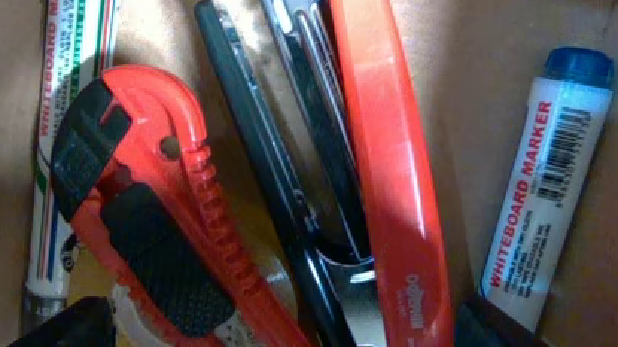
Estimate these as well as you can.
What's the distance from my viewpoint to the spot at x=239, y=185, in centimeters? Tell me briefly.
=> Relative to the camera, the spot at x=239, y=185 sits at a depth of 12.4 centimeters.
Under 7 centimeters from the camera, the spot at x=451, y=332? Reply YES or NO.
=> NO
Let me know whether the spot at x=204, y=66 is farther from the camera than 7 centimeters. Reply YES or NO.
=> YES
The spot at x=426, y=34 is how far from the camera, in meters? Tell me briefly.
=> From the viewpoint of this photo, the spot at x=426, y=34 is 0.119 meters away.
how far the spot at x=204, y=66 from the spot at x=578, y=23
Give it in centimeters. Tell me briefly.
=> The estimated distance from the spot at x=578, y=23 to the spot at x=204, y=66 is 9.1 centimeters.
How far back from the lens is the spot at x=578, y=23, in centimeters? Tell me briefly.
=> In this image, the depth of the spot at x=578, y=23 is roughly 11.9 centimeters.
